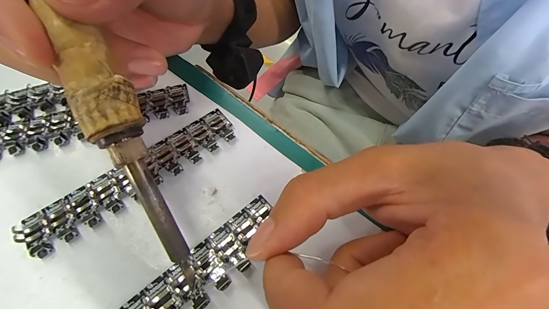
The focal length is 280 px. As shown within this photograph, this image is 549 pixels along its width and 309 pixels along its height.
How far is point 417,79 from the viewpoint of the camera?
265mm

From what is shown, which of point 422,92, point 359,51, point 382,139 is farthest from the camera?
point 382,139

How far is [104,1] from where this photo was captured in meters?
0.100

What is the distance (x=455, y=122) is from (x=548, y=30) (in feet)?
0.292

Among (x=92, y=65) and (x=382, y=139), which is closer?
(x=92, y=65)

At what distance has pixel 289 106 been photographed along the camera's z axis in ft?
1.350

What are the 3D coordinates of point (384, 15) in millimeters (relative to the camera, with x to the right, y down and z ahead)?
(95, -120, 237)

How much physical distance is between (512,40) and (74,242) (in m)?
0.274

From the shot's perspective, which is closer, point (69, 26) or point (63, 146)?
point (69, 26)

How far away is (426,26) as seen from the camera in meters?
0.219

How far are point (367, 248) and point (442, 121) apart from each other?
197 millimetres

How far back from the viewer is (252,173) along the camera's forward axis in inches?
5.96

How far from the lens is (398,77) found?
10.79 inches

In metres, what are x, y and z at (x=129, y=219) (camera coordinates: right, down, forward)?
(-0.072, 0.032, 0.139)

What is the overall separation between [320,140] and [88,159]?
0.287m

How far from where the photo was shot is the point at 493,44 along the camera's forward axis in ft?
0.596

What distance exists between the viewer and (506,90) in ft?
0.632

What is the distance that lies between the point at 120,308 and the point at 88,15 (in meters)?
0.116

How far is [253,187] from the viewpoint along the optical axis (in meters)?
0.147

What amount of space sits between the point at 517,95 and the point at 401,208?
17.6 centimetres

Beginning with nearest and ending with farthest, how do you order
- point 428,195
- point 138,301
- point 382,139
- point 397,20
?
point 428,195 → point 138,301 → point 397,20 → point 382,139

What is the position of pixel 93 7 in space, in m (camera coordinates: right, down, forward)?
(-0.063, -0.051, 0.097)

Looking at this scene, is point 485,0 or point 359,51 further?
point 359,51
